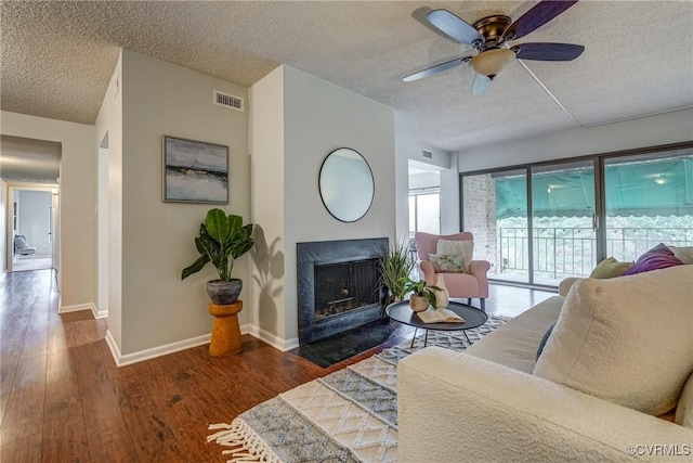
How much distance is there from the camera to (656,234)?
4172 mm

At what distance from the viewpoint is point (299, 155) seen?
2.78 metres

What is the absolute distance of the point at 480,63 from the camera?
199 centimetres

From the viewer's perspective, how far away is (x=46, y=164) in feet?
17.2

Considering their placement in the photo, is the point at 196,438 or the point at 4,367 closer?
the point at 196,438

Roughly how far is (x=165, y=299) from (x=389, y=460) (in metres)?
2.20

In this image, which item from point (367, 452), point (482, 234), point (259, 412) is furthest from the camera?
point (482, 234)

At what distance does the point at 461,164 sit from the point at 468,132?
3.94ft

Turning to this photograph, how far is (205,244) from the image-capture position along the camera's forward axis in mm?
2568

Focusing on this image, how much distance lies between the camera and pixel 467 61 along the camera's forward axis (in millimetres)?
2260

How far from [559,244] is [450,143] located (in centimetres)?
250

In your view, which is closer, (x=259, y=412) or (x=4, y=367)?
(x=259, y=412)

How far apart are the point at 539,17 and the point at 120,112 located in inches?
118

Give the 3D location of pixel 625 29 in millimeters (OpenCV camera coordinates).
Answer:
(2077, -1501, 2254)

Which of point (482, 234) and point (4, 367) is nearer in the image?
point (4, 367)

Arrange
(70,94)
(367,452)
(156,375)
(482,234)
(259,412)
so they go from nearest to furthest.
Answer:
(367,452) → (259,412) → (156,375) → (70,94) → (482,234)

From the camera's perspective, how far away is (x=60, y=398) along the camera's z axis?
190 centimetres

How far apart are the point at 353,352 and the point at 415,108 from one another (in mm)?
2954

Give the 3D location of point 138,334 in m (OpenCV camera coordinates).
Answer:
(-1.69, 0.83, 2.45)

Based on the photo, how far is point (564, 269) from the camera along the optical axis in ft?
16.7

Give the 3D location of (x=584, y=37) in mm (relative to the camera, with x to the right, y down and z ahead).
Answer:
(1840, -1500, 2342)

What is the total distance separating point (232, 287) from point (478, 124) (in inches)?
157

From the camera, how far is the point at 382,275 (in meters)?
3.51
